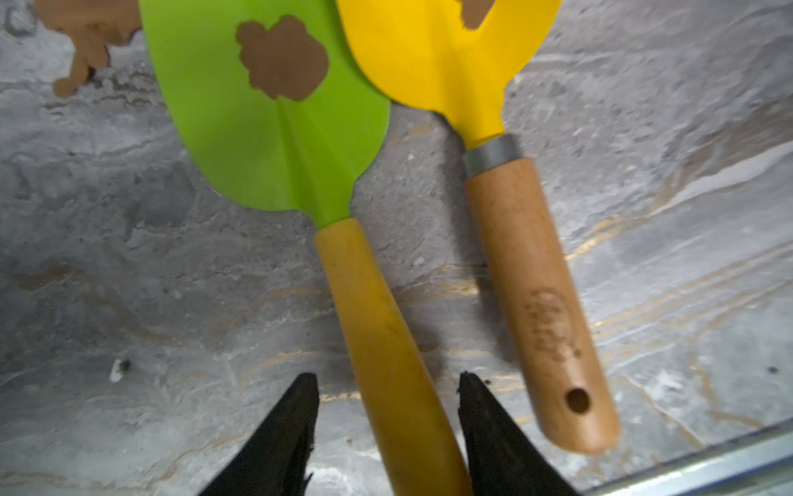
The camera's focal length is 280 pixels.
Prompt: which direction should the robot hand go, and how much, to face the leaf-shaped green trowel near (275, 141) straight on
Response: Left: 4.2 cm and up: 7.1 cm

Prompt: In this camera frame, is the brown wooden handle near (533, 281) above or below where the gripper is pointing, i.e. should it move up or down?
Response: Up

Prompt: What's the approach-axis offset to the leaf-shaped green trowel near (275, 141) from the fingertips?
Response: 4.3 cm

Prompt: the depth at the brown wooden handle near (533, 281)?
Response: 8.2 cm

